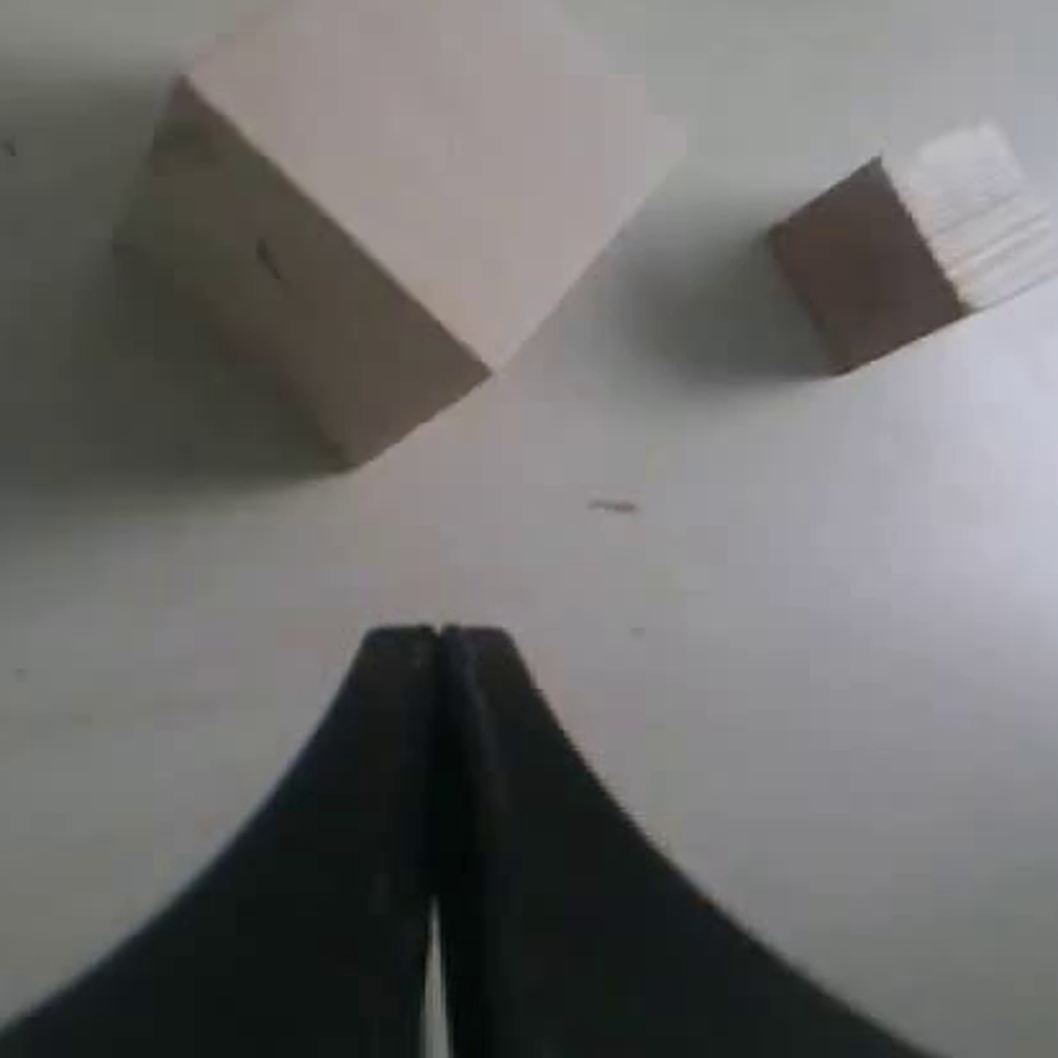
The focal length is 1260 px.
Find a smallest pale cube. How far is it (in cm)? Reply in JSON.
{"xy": [933, 236], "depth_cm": 33.4}
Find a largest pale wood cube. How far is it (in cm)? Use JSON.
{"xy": [393, 172], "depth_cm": 23.6}
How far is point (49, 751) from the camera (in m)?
0.254
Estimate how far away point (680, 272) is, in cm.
35.8
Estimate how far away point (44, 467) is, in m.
0.272
